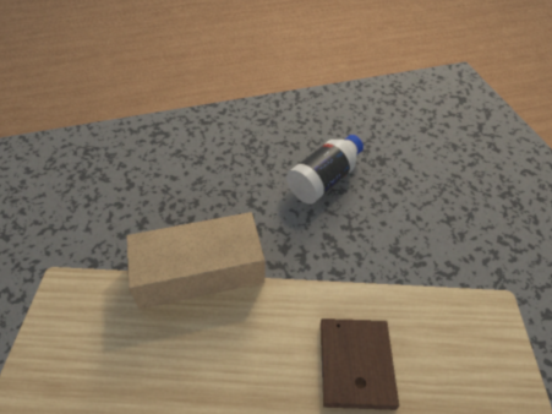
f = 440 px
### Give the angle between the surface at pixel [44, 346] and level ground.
0°

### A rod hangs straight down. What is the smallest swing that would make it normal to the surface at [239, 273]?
90°

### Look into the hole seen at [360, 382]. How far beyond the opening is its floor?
5 mm

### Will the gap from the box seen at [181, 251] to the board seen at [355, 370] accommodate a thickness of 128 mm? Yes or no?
No

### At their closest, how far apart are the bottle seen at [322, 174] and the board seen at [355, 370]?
163 mm

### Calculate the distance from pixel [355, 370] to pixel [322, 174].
245 mm

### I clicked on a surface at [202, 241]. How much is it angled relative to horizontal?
0°

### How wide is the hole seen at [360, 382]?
11 mm

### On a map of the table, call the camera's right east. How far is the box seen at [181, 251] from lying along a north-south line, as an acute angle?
75°

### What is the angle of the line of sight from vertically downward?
39°

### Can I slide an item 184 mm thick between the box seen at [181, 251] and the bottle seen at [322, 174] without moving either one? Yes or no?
No

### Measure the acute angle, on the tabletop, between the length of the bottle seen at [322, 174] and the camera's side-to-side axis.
46°

